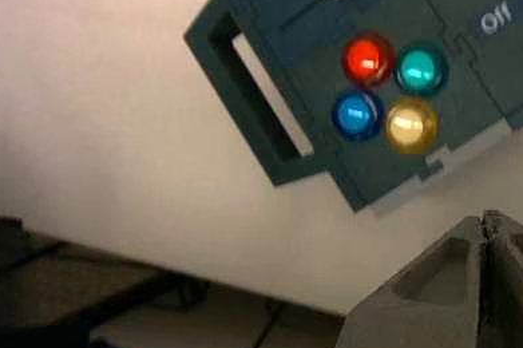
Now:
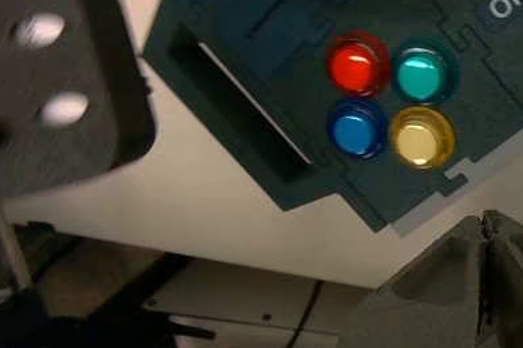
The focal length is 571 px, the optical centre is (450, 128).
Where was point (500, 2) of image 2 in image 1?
[489, 18]
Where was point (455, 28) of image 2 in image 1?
[451, 37]
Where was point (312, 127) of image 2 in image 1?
[318, 110]
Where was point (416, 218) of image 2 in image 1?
[394, 200]
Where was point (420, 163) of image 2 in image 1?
[405, 149]
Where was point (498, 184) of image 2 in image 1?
[462, 209]
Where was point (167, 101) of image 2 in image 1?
[176, 107]
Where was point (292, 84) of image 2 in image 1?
[309, 72]
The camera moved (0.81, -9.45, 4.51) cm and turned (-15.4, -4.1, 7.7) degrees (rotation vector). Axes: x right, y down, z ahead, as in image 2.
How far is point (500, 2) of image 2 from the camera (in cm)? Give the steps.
Match in image 1: (489, 18)
Lens distortion: small
Corrected for the turn = (489, 18) rotated by (15.4, 4.1, -7.7) degrees = (508, -163)
Parallax in y = -163 - 2 = -165 px
Pixels from centre = -163 - 128 = -291 px
Depth = (focal length * move down - pixels from centre * move ahead) / parallax = (571 * (-9.45) - (-291) * 4.51) / (-165) = (-5395.95 - (-1312.41)) / (-165) = -4083.54 / (-165) = 24.7 cm
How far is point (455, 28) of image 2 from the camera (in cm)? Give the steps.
Match in image 1: (451, 37)
Lens distortion: small
Corrected for the turn = (451, 37) rotated by (15.4, 4.1, -7.7) degrees = (470, -134)
Parallax in y = -134 - 28 = -162 px
Pixels from centre = -134 - 128 = -262 px
Depth = (focal length * move down - pixels from centre * move ahead) / parallax = (571 * (-9.45) - (-262) * 4.51) / (-162) = (-5395.95 - (-1181.62)) / (-162) = -4214.33 / (-162) = 26.0 cm
